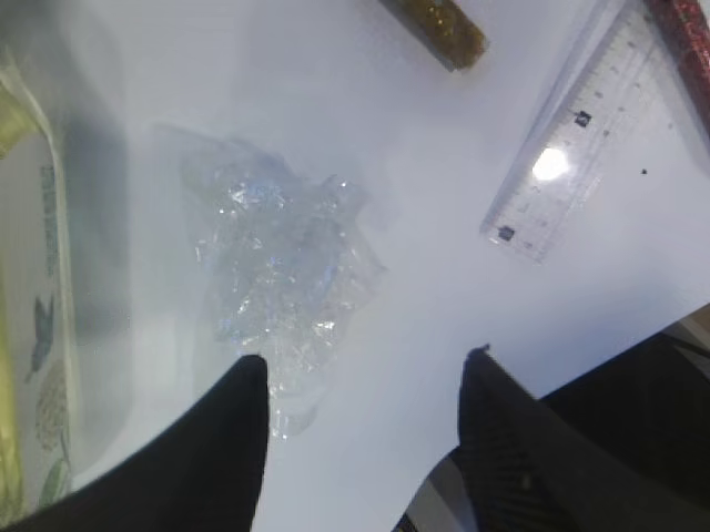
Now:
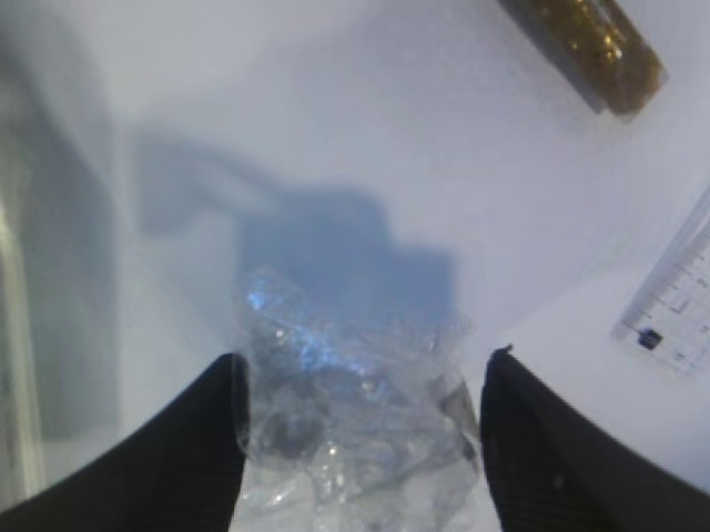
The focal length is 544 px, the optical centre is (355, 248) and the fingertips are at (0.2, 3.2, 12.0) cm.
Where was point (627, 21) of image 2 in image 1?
[453, 4]
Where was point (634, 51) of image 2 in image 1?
[460, 24]
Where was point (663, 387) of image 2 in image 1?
[521, 270]
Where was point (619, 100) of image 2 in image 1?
[456, 58]
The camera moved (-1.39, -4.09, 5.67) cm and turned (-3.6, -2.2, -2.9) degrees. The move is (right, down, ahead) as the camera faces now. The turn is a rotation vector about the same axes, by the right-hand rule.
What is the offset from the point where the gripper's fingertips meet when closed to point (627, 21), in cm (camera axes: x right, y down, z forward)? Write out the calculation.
Same point in image 1: (453, 4)
Lens distortion: small
Corrected for the turn = (453, 4) rotated by (3.6, 2.2, 2.9) degrees = (492, -34)
Parallax in x = 492 - 627 = -135 px
Pixels from centre = 492 - 355 = 137 px
Depth = (focal length × move right - pixels from centre × move ahead) / parallax = (544 × (-1.39) - 137 × 5.67) / (-135) = (-756.16 - 776.79) / (-135) = -1532.95 / (-135) = 11.4 cm
Right of the camera = (x - centre x) × depth / focal length = (627 - 355) × 11.4 / 544 = 5.7 cm
Down from the camera = (y - centre y) × depth / focal length = (21 - 248) × 11.4 / 544 = -4.8 cm
From the fingertips = (right, down, depth) - fingertips = (5.7, -4.8, 11.4) - (0.2, 3.2, 12.0) = (5.5, -8.0, -0.6) cm
Between the fingers? no
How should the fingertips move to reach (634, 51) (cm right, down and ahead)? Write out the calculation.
Same point in image 1: (460, 24)
Lens distortion: small
Corrected for the turn = (460, 24) rotated by (3.6, 2.2, 2.9) degrees = (498, -13)
Parallax in x = 498 - 634 = -136 px
Pixels from centre = 498 - 355 = 143 px
Depth = (focal length × move right - pixels from centre × move ahead) / parallax = (544 × (-1.39) - 143 × 5.67) / (-136) = (-756.16 - 810.81) / (-136) = -1566.97 / (-136) = 11.5 cm
Right of the camera = (x - centre x) × depth / focal length = (634 - 355) × 11.5 / 544 = 5.9 cm
Down from the camera = (y - centre y) × depth / focal length = (51 - 248) × 11.5 / 544 = -4.2 cm
From the fingertips = (right, down, depth) - fingertips = (5.9, -4.2, 11.5) - (0.2, 3.2, 12.0) = (5.7, -7.4, -0.5) cm
Between the fingers? no
